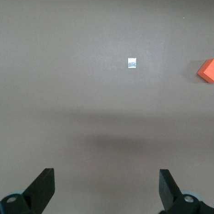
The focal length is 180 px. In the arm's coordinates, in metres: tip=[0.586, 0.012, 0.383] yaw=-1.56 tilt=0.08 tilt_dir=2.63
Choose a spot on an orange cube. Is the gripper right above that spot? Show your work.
Orange cube: at (212, 71)
Spot straight below the gripper: (120, 105)
Offset right in the image: about 0.253 m
Offset up in the image: about 0.098 m
Image right, in the arm's axes = (cos(yaw), sin(yaw)) = (cos(-1.56), sin(-1.56)) = (0.011, -1.000)
Image up, in the arm's axes = (-sin(yaw), cos(yaw)) = (1.000, 0.011)
Move = offset right * image right + offset up * image up = 0.253 * (0.011, -1.000) + 0.098 * (1.000, 0.011) = (0.101, -0.252) m
New position = tip + move = (0.586, 0.012) + (0.101, -0.252) = (0.687, -0.240) m
Distance to move = sqrt(0.101^2 + (-0.252)^2) = 0.271 m
Lined up (within 0.02 m)? 0.271 >= 0.02, so no
